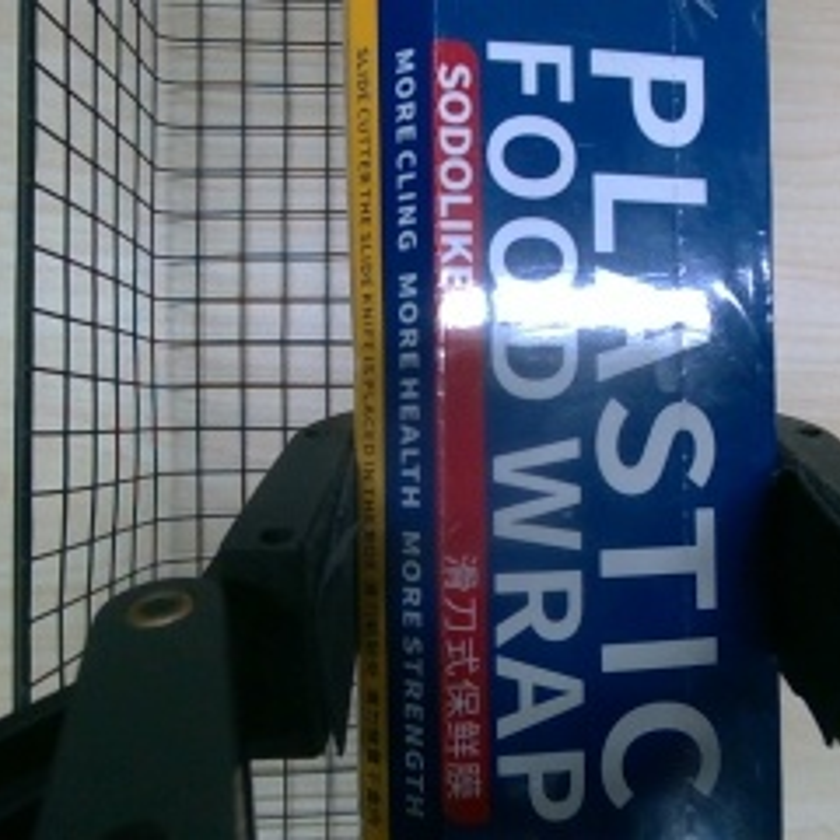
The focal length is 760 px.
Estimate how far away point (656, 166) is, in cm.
8.7
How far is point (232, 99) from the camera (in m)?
0.232
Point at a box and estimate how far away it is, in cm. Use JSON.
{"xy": [561, 180], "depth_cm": 8.5}
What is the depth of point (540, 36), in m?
0.085
